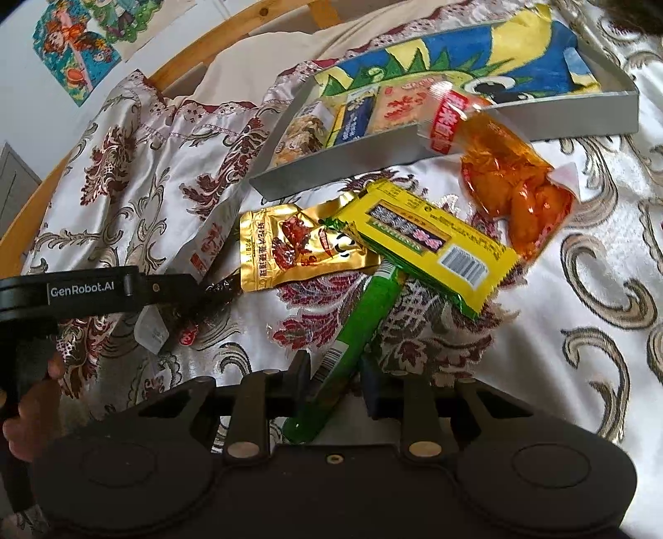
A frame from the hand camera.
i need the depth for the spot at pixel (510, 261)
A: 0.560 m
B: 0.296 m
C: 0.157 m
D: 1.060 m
C
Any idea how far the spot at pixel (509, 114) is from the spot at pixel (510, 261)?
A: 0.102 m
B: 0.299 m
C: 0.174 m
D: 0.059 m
A
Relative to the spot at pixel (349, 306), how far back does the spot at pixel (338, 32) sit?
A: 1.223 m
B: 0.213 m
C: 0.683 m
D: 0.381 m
B
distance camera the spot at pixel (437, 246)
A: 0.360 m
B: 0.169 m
B
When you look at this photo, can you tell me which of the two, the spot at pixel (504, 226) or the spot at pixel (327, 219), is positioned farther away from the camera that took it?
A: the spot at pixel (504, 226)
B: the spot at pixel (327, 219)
B
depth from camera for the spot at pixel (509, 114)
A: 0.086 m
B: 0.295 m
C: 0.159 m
C
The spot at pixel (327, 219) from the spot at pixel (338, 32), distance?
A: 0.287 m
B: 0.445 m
B
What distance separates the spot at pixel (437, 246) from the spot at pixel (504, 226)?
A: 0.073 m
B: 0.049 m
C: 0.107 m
B
